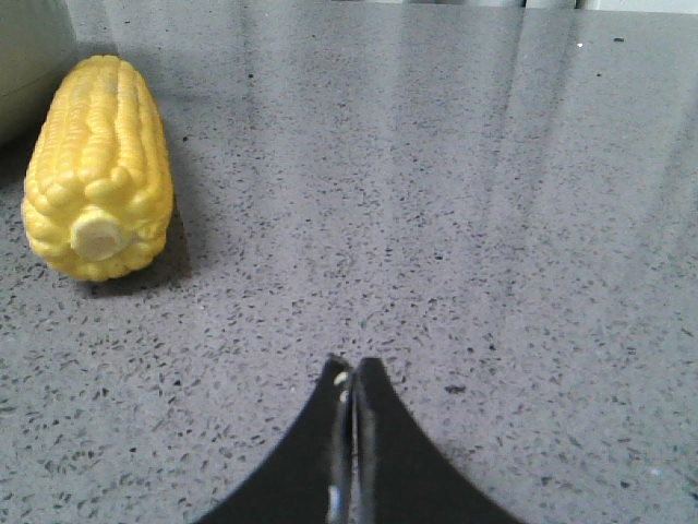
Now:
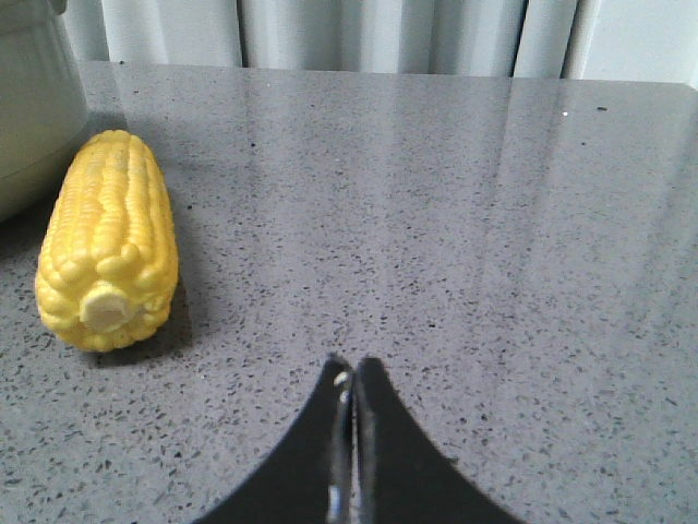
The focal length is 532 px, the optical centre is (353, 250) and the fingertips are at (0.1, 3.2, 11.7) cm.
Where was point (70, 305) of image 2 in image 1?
[59, 230]
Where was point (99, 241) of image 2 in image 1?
[87, 163]
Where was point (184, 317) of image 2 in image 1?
[182, 248]
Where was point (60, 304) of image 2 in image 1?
[49, 229]
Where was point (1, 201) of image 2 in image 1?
out of view
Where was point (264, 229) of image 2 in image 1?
[263, 162]
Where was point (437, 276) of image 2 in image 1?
[445, 209]
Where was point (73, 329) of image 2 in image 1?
[64, 256]
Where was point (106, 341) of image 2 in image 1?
[99, 269]
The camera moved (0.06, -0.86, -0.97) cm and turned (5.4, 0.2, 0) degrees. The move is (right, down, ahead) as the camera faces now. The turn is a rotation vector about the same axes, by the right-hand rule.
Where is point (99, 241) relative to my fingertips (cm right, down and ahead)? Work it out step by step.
In image 1: (87, 163)
Lens distortion: small
With the camera's turn undone = (87, 163) rotated by (-5.4, -0.2, 0) degrees = (88, 214)
Shift in y = 214 - 241 = -27 px
Pixels from centre = 214 - 250 = -36 px
Depth = (focal length * move down - pixels from centre * move ahead) / shift = (532 * (-0.86) - (-36) * (-0.97)) / (-27) = (-457.52 - 34.92) / (-27) = -492.44 / (-27) = 18.2 cm
Right of the camera = (x - centre x) * depth / focal length = (99 - 353) * 18.2 / 532 = -8.7 cm
Down from the camera = (y - centre y) * depth / focal length = (241 - 250) * 18.2 / 532 = -0.3 cm
Offset = (right, down, depth) - fingertips = (-8.7, -0.3, 18.2) - (0.1, 3.2, 11.7) = (-8.8, -3.5, 6.5) cm
Between the fingers? no
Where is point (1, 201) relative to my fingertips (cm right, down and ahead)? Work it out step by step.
In image 1: out of view, so can't triangulate
Depth by eye ≈ 25.3 cm
Right of the camera ≈ -16.5 cm
Down from the camera ≈ -2.3 cm
Offset = (right, down, depth) - fingertips = (-16.5, -2.3, 25.3) - (0.1, 3.2, 11.7) = (-16.6, -5.5, 13.6) cm
Between the fingers? no
